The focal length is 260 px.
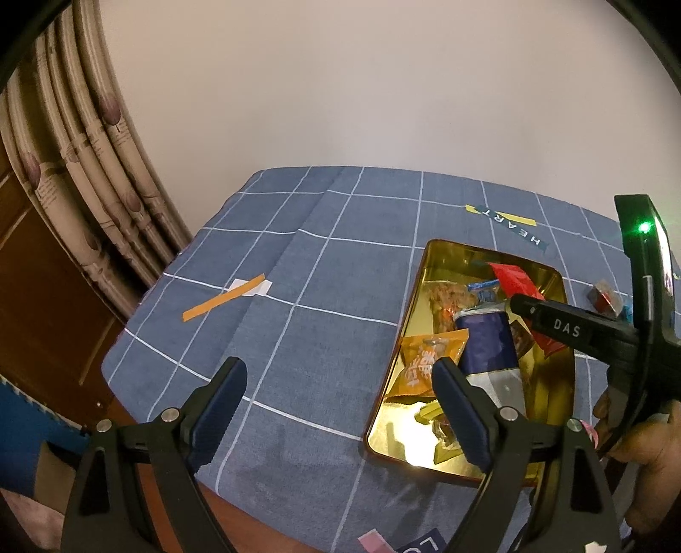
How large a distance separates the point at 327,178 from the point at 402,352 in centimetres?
41.6

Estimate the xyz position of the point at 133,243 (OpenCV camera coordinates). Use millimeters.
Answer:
(-741, -163, 717)

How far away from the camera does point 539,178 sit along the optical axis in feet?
1.255

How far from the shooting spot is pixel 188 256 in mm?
419

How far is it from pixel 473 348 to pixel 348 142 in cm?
46.9

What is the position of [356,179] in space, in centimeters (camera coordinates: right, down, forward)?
(3.5, -21.9, 49.1)

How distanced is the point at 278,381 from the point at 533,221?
1.537ft

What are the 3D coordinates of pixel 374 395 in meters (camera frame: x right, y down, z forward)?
(0.033, 0.101, 0.235)

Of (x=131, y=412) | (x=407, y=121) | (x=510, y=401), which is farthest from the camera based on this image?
(x=407, y=121)

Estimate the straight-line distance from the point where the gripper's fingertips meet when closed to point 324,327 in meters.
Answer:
0.161

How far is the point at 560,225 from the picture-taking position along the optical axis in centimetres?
34.4

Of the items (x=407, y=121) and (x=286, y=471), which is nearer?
(x=286, y=471)

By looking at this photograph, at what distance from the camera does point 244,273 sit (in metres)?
0.368

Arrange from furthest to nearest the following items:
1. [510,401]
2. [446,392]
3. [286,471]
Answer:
[286,471], [510,401], [446,392]

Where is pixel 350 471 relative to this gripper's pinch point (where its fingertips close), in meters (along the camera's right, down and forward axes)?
(0.010, 0.126, 0.060)

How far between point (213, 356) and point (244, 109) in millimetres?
545

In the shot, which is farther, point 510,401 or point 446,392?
point 510,401

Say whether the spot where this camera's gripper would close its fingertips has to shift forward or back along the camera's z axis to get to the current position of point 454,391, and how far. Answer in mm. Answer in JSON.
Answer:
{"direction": "back", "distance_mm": 45}

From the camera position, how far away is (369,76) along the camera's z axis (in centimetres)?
36.4

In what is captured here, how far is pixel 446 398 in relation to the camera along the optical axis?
9.2 centimetres

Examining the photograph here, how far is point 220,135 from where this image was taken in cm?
55.3

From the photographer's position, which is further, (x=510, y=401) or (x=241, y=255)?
(x=241, y=255)

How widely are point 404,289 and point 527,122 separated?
0.409 metres

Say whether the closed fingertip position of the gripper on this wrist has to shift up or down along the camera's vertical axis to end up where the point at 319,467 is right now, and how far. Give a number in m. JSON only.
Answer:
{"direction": "down", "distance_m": 0.125}

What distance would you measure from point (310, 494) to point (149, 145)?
3.371 feet

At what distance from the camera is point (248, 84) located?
42.5 centimetres

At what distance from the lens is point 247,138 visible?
545mm
